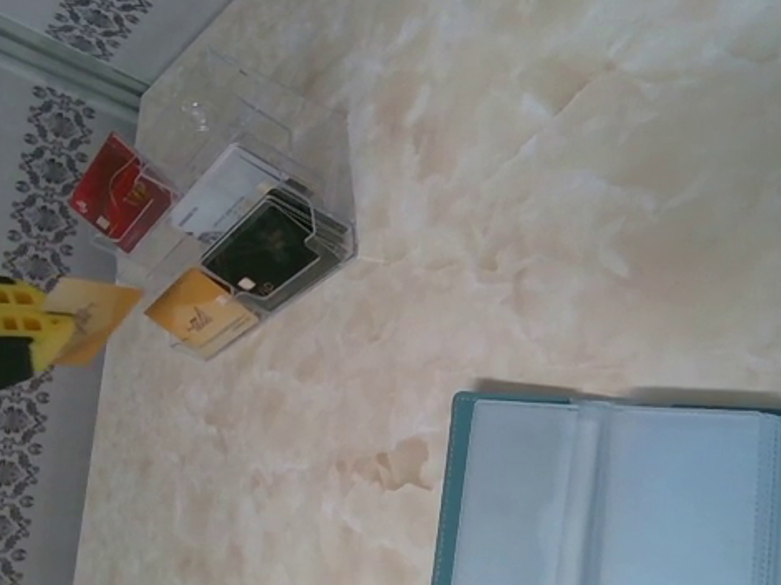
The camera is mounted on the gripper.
Operator: Could you work out the distance between the red card at column 120, row 194 and the tan-orange credit card at column 95, row 314? In centimetres, please. A rough figure will do.
Robot: About 10 cm, straight-line.
Operator: Checking: how far is the red card at column 120, row 194 from my camera right now? In centimetres, please. A rough figure will do.
Robot: That's 45 cm.
Operator: How far from the camera would you say the black card at column 269, row 252 is? In centimetres, please. A rough figure will do.
Robot: 41 cm or so.
Operator: What is the Euclidean distance between the card holder at column 634, row 542 and the black card at column 269, row 252? In centimetres, please. A rough figure will do.
Robot: About 28 cm, straight-line.
Operator: which is nearer, the card holder at column 634, row 542 or the tan-orange credit card at column 95, row 314
Robot: It looks like the card holder is nearer.
